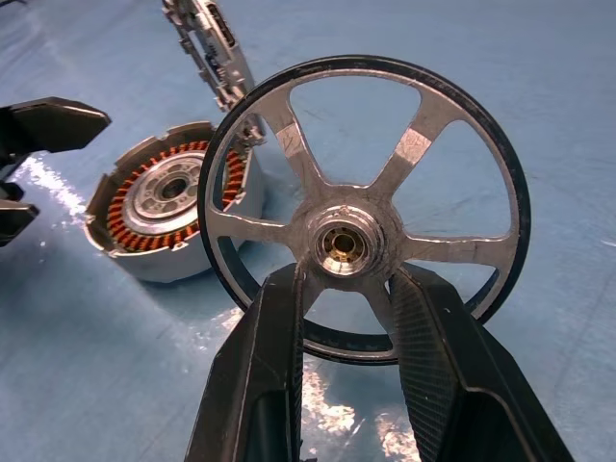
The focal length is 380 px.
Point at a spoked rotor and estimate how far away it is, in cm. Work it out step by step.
Location: (349, 241)
Edges: (216, 272), (507, 140)
Span in pixels = √((507 − 216)² + (272 − 140)²) = 320 px
True span ≈ 8.2 cm
Distance from the camera = focal length × true span ÷ span in pixels = 380 × 8.2 ÷ 320 = 9.7 cm
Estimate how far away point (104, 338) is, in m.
0.192
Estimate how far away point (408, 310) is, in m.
0.082
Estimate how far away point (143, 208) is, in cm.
20.6
